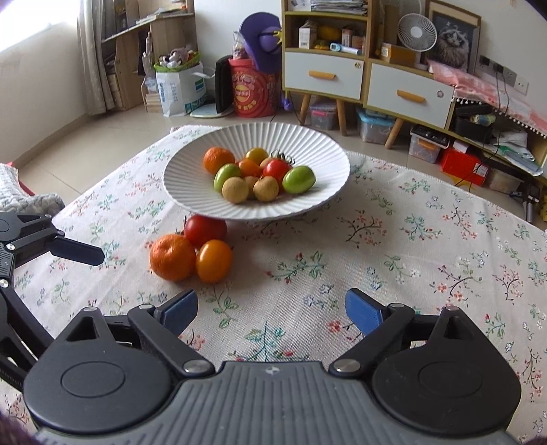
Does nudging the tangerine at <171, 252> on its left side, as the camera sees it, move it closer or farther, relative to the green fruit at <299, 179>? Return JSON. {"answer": "closer"}
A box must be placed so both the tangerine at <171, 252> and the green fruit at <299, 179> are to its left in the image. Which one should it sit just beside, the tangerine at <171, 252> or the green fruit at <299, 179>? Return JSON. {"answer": "the green fruit"}
